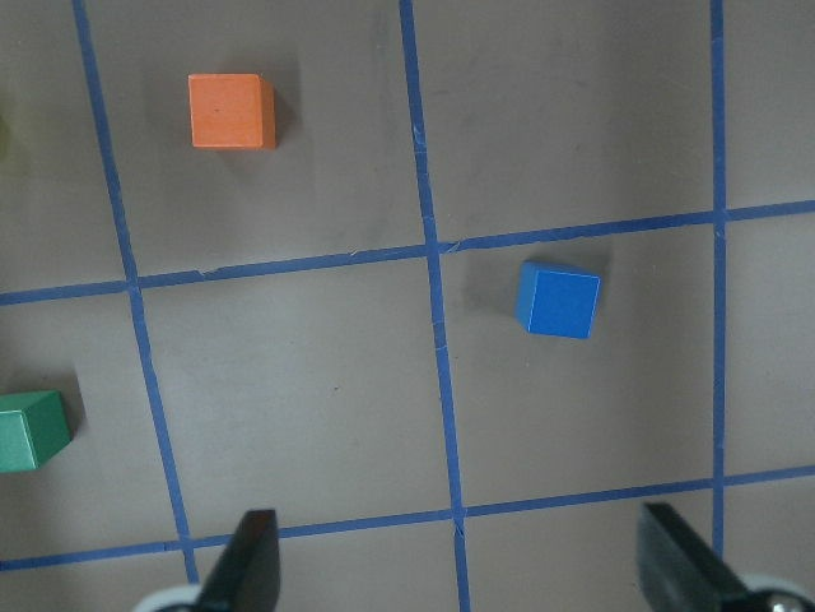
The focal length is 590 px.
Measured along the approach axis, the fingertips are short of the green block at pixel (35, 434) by 11.7 in.
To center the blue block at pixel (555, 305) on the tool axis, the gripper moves 3.9 in right and 1.0 in up.
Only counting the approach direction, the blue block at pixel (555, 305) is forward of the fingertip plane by 11.6 in.
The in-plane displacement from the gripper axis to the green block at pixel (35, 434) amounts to 12.2 in left and 3.0 in down.
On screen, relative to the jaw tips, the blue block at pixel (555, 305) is higher.
